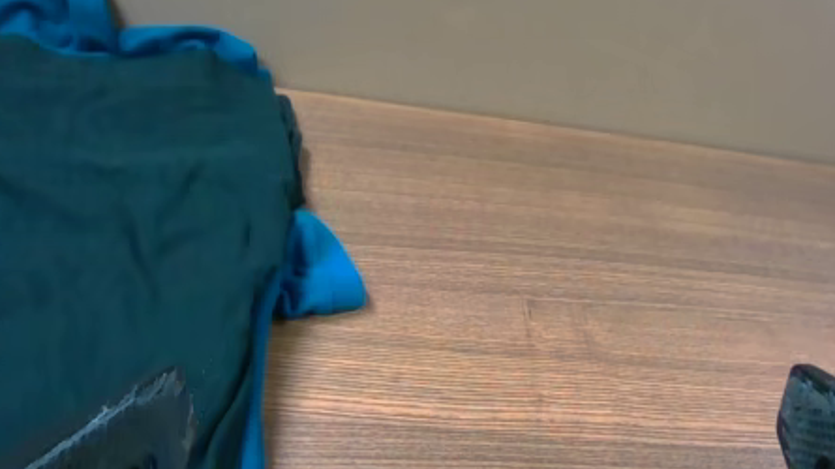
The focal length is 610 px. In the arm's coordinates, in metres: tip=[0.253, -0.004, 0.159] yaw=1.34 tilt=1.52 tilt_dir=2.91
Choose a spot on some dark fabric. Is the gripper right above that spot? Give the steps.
Dark fabric: pixel (96, 194)
Where the gripper would land: below the picture
Offset right in the picture ≈ -0.197 m
Offset up in the picture ≈ 0.218 m
Picture right, in the arm's axes = (cos(yaw), sin(yaw)) = (cos(1.34), sin(1.34)) = (0.229, 0.973)
Picture up, in the arm's axes = (-sin(yaw), cos(yaw)) = (-0.973, 0.229)
Move = offset right × picture right + offset up × picture up = -0.197 × (0.229, 0.973) + 0.218 × (-0.973, 0.229) = (-0.257, -0.142) m
Target = tip + move = (0.253, -0.004) + (-0.257, -0.142) = (-0.004, -0.146) m
Distance to move = √((-0.257)² + (-0.142)²) = 0.294 m
Lined up (within 0.02 m)? 0.294 ≥ 0.02, so no
